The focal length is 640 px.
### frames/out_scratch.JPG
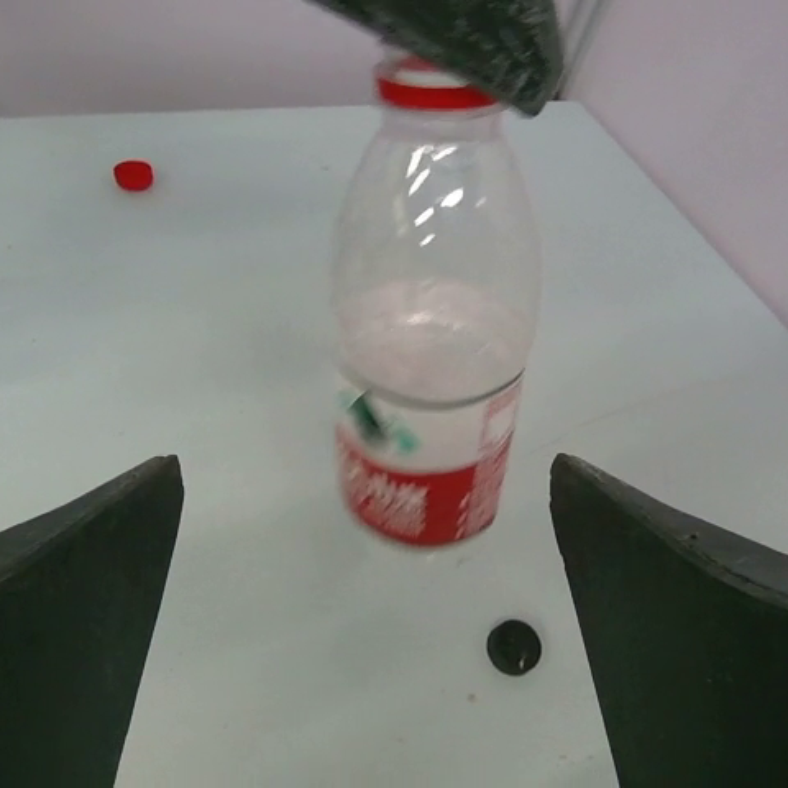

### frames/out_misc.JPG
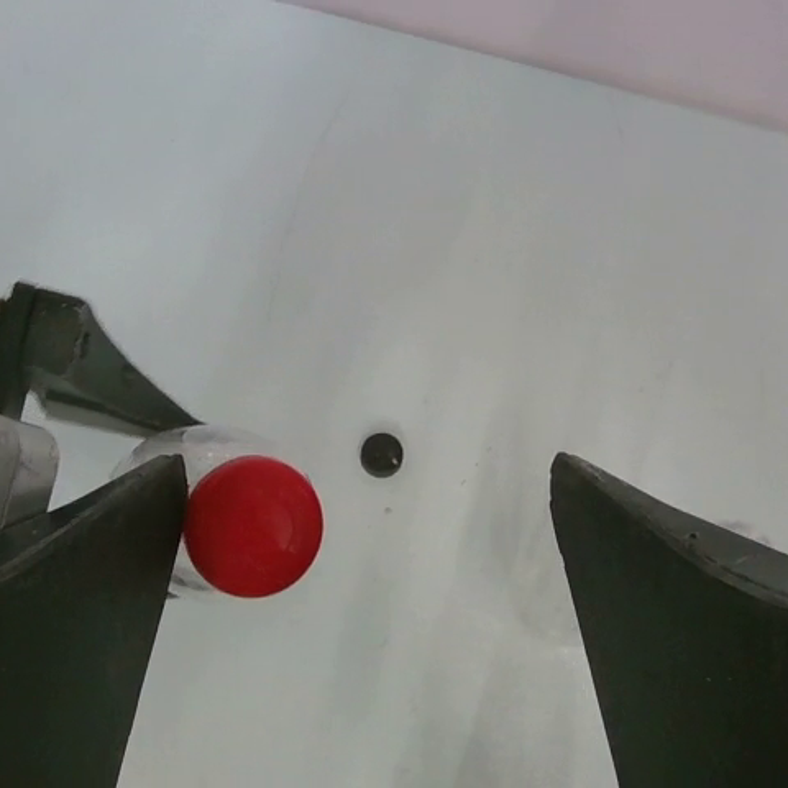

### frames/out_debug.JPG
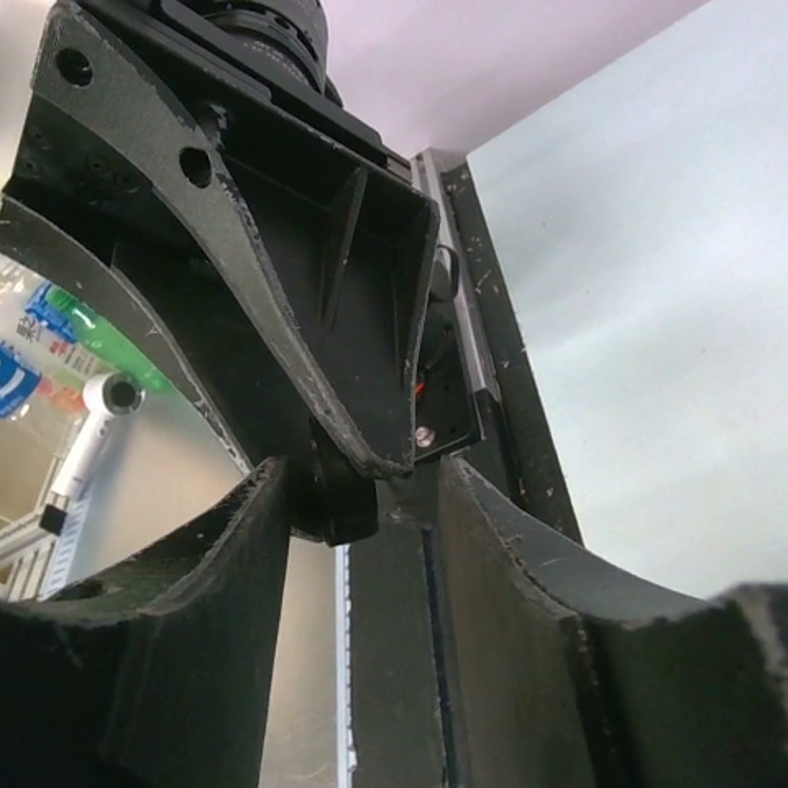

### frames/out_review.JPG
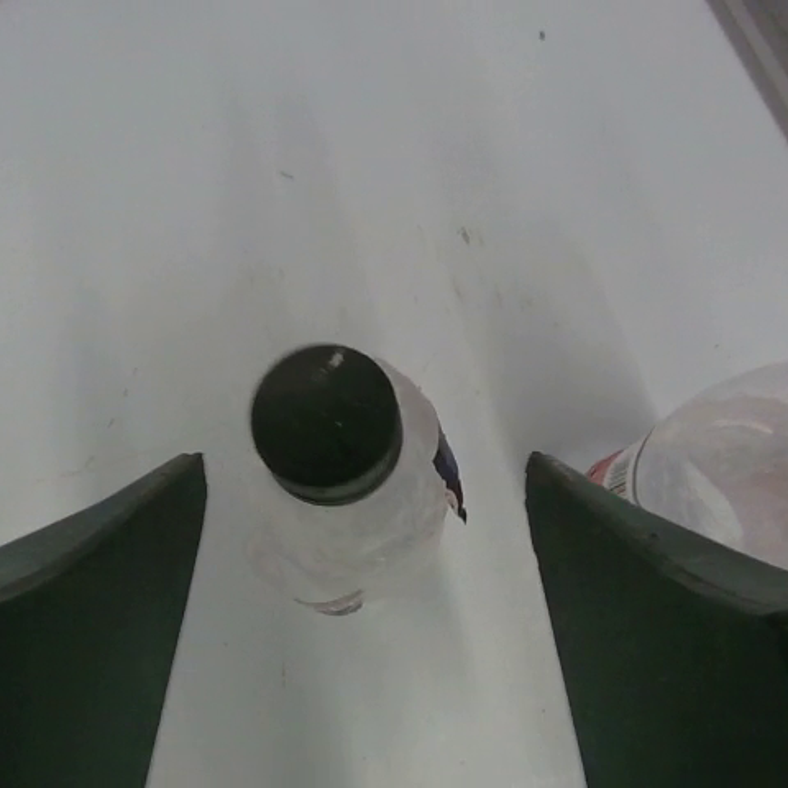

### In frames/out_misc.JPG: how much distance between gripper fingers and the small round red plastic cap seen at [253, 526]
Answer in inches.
about 1.1 in

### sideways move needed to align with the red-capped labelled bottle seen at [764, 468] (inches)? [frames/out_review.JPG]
right 3.8 in

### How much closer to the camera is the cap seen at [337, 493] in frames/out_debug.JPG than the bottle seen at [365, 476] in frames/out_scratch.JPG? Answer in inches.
1.9 in

